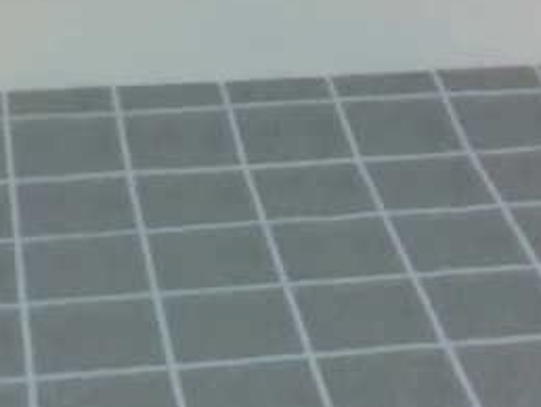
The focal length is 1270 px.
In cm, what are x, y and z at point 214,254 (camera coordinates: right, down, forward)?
(-2.1, 2.0, 49.0)

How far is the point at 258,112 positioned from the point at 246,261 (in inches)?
4.08

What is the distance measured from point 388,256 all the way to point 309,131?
0.087m

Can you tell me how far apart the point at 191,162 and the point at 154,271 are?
0.074m

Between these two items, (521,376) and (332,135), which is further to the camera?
(332,135)

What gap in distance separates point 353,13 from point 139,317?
198mm

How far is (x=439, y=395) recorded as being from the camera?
44.1cm

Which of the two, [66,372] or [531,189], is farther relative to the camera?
[531,189]

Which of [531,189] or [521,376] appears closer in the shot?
[521,376]

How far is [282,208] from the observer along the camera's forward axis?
519 mm

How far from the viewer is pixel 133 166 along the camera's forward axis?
532 mm

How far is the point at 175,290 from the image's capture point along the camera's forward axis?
0.471 meters

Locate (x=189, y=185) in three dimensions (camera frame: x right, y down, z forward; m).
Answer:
(-0.033, -0.008, 0.526)

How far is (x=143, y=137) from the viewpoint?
549 millimetres

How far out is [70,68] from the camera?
1.870 feet

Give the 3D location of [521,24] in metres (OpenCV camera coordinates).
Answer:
(0.113, -0.081, 0.608)

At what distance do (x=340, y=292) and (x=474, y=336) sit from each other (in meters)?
0.051

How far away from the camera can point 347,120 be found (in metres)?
0.575

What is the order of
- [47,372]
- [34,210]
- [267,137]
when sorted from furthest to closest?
[267,137] → [34,210] → [47,372]

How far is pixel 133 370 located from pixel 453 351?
0.379 ft

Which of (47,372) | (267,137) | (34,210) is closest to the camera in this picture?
(47,372)

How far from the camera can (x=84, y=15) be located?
0.557 m

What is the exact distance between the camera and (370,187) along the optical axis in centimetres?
53.7
